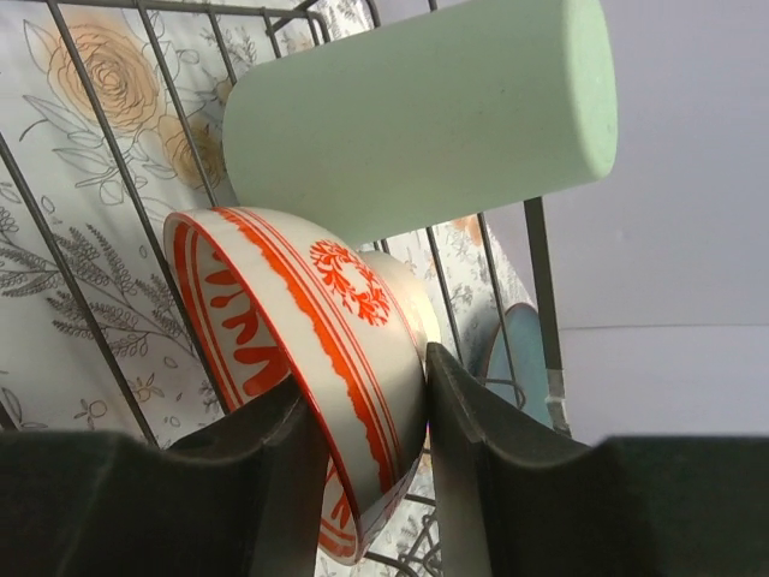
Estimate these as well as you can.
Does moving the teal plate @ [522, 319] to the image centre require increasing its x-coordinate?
no
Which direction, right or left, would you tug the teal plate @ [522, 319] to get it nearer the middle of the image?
left
